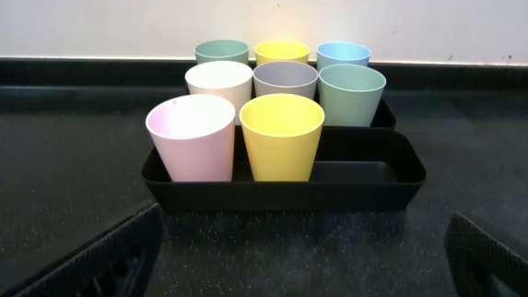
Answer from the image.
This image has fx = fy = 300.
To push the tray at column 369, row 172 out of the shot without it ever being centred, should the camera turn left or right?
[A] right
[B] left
B

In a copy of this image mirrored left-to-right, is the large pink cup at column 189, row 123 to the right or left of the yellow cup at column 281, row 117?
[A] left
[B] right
B

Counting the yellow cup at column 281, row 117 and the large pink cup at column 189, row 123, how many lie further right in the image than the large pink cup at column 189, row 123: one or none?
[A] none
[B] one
B

